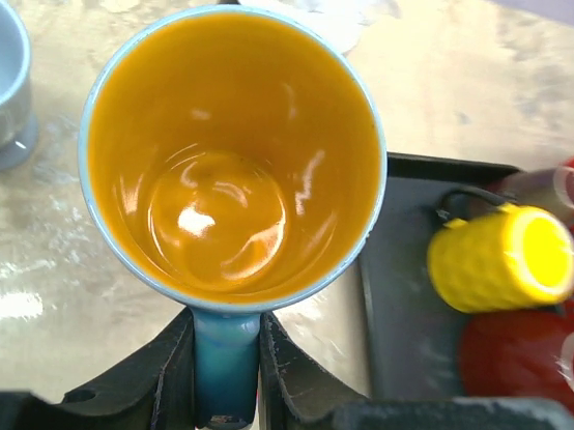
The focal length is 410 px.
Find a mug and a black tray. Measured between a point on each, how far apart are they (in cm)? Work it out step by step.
Mug: at (232, 147), depth ≈ 15.4 cm
Black tray: at (414, 331), depth ≈ 37.4 cm
Offset in the image plane ≈ 19.5 cm
Depth offset = 37.4 − 15.4 = 22.0 cm
Total distance = √(offset in the image plane² + depth offset²) = √(19.5² + 22.0²) = 29.4 cm
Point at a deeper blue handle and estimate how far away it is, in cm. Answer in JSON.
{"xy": [226, 339], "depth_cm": 11.5}
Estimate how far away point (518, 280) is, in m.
0.32
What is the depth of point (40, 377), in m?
0.27
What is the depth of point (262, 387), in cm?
10.8
